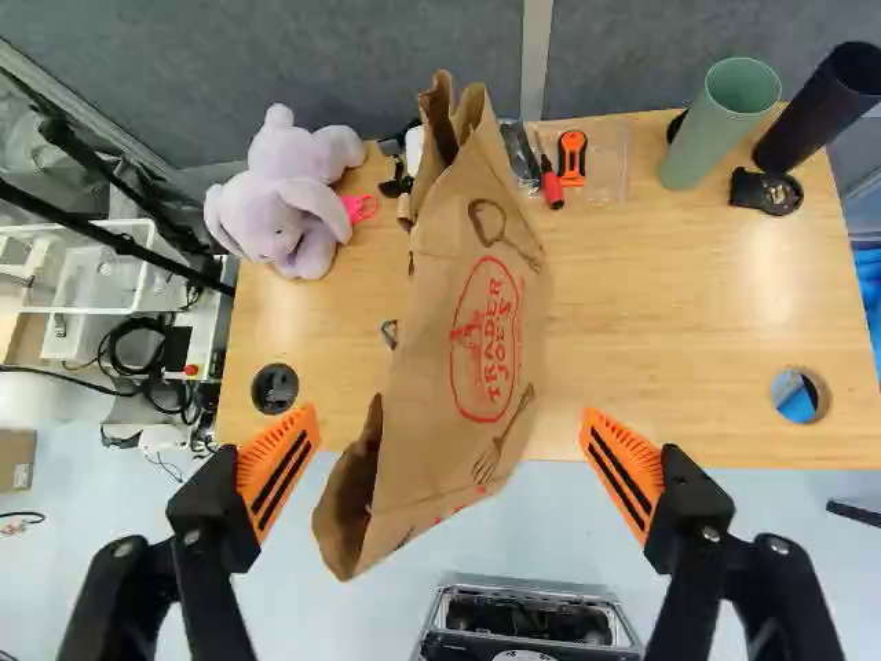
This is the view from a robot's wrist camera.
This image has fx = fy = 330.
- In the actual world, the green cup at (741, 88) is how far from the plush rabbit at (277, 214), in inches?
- roughly 26.3 inches
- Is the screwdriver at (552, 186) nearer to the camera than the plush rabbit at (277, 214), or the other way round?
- the plush rabbit
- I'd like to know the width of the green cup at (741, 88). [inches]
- I'd put it at 3.2 inches.
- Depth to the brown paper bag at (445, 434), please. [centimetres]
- About 28.8 centimetres.
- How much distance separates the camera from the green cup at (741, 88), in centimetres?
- About 42.6 centimetres.
